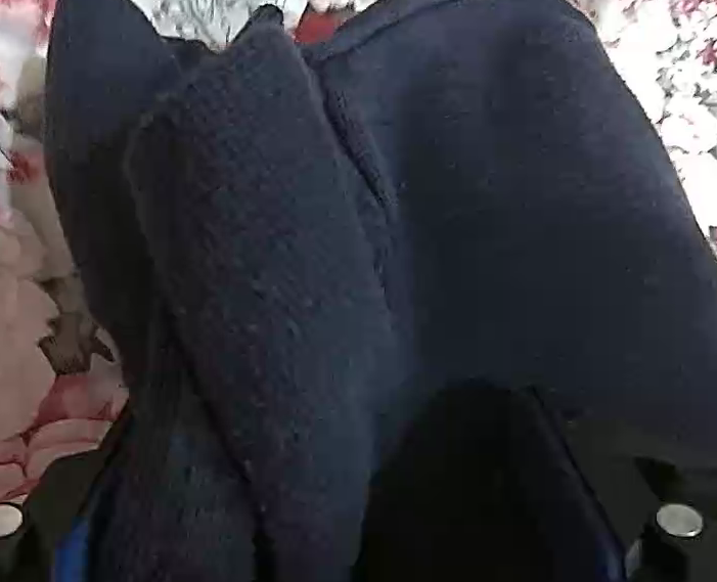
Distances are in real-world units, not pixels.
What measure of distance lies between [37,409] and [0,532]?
8.8 cm

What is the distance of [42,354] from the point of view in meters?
0.152

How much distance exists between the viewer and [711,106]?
1.022ft

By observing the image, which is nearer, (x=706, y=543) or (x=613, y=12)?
(x=706, y=543)

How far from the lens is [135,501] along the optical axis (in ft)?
0.256

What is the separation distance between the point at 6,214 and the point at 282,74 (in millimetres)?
109

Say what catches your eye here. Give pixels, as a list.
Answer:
- navy garment (484, 223)

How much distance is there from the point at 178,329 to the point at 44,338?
0.087 meters

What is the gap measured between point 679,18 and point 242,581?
1.201 ft

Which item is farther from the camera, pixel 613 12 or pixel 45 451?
pixel 613 12

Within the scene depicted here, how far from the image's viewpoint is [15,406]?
145 millimetres

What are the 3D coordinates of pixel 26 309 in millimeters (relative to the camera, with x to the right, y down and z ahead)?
(-89, 6, 153)

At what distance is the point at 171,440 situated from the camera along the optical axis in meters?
0.084

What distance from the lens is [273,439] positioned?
0.086 meters

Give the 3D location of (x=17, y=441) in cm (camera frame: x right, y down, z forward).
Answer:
(-8.7, 4.0, 14.3)

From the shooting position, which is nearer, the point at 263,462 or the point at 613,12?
the point at 263,462

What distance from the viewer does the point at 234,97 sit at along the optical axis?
0.088 metres

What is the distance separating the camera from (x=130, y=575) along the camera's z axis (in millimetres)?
73
